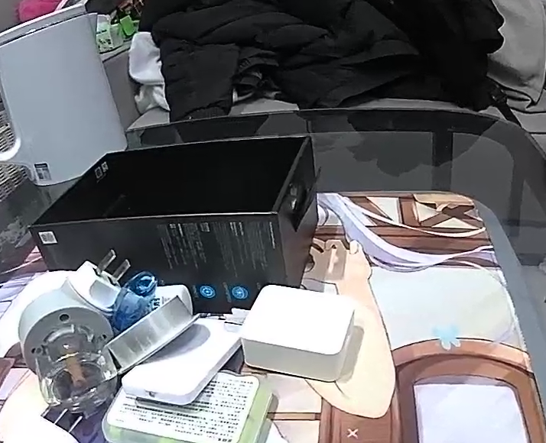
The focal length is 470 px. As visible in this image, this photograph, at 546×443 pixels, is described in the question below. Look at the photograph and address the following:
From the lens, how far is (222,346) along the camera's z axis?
0.242m

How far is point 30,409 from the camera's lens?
0.791 feet

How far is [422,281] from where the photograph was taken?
0.296m

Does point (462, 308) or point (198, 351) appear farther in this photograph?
point (462, 308)

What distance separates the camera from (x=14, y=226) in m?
0.482

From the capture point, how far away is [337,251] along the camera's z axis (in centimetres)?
33.6

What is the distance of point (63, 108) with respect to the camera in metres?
0.541

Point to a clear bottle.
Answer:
(69, 349)

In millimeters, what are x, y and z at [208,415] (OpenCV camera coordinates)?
(-31, 89, 203)

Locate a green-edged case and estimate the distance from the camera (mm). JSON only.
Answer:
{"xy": [192, 418], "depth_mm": 203}

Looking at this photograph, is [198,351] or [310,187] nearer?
[198,351]

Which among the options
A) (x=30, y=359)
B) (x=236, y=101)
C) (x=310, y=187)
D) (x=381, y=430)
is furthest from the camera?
(x=236, y=101)

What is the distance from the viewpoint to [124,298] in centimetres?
25.3

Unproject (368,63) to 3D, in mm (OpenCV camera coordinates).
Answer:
(184, -323, 890)

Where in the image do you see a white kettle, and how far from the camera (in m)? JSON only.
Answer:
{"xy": [47, 89], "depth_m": 0.523}

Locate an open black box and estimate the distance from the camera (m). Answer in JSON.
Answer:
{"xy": [184, 219], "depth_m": 0.259}

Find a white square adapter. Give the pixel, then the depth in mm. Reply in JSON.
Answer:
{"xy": [299, 330], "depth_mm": 238}

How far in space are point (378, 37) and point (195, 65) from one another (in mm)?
386

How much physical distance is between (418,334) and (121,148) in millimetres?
495

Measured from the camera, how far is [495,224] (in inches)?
13.83

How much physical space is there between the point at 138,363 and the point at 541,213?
0.342 meters

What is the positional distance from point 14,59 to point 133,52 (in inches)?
24.69
